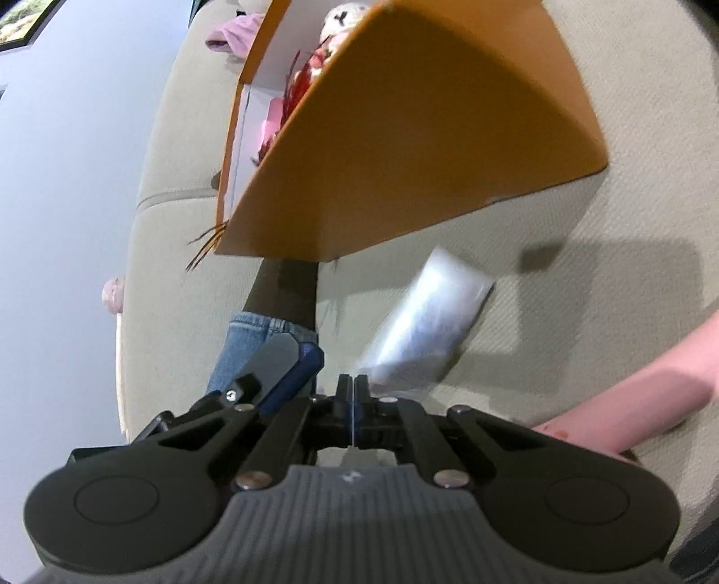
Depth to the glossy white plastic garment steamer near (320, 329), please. I can't spot any glossy white plastic garment steamer.
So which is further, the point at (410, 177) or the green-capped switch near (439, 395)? I can't answer that: there isn't a green-capped switch in the photo.
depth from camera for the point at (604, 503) About 40 millimeters.
